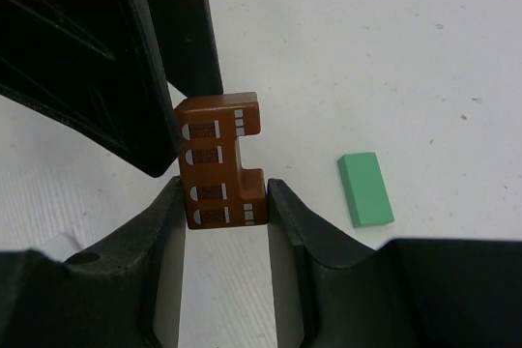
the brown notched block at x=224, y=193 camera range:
13.3 cm
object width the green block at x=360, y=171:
3.2 cm
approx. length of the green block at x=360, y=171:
5.7 cm
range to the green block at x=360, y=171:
30.6 cm
